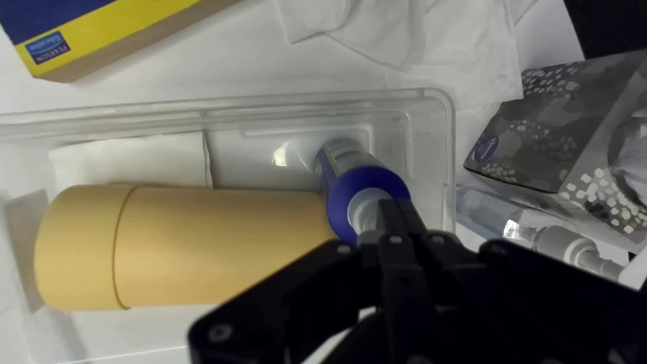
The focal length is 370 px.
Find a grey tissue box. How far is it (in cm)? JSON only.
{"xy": [551, 122], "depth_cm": 28.9}
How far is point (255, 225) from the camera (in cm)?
27.2
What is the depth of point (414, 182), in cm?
30.3
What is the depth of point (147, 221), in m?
0.261
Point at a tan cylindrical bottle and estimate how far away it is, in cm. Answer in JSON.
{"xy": [202, 247], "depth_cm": 26.1}
